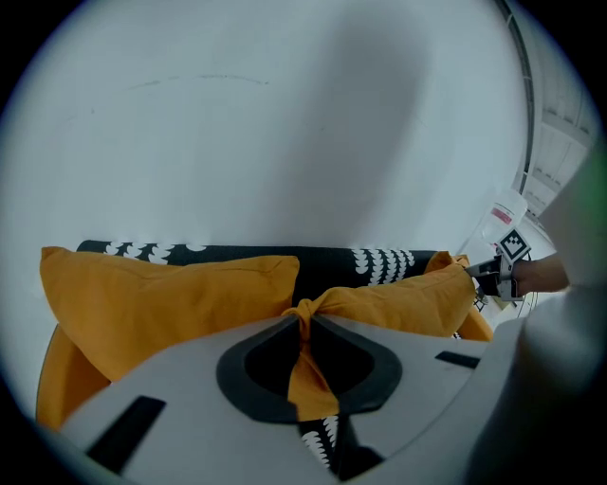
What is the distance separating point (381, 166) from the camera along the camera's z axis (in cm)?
26.2

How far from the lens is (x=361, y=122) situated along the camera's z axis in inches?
7.87

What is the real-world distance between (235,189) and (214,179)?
3.8cm

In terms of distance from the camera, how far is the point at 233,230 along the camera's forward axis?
26.1 centimetres

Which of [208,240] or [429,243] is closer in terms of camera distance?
[208,240]

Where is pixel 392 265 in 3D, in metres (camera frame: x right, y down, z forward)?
(0.286, 0.071, 0.408)

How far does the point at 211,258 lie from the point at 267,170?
188mm

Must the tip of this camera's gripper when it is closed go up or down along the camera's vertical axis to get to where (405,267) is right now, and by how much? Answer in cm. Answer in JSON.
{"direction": "down", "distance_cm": 3.3}

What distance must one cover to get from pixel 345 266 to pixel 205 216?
324mm

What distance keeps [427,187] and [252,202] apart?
0.481m

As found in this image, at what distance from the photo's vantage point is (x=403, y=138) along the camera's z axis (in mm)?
231

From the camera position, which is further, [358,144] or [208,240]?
[208,240]

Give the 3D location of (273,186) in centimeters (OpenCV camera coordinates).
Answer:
(-5.0, -10.0, 23.7)

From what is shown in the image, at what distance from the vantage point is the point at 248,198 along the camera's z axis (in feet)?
0.775

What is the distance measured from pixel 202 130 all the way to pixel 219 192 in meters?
0.102

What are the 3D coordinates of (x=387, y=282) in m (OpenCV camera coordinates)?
(0.281, 0.130, 0.422)

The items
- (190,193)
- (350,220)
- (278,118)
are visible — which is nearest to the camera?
(278,118)

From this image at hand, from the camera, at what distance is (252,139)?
0.593ft

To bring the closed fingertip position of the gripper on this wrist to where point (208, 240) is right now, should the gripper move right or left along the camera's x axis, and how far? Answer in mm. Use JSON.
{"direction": "left", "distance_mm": 195}

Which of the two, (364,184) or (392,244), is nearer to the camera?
(364,184)

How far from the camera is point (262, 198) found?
0.244 metres

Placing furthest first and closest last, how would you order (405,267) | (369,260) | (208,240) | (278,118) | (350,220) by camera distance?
(405,267) > (369,260) > (350,220) > (208,240) > (278,118)

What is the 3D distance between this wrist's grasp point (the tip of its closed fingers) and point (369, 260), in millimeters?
324

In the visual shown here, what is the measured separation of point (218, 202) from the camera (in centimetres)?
22.2

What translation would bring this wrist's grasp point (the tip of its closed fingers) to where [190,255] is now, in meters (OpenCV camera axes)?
(-0.216, -0.031, 0.116)

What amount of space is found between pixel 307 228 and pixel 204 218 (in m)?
0.208

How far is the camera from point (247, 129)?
16.9 centimetres
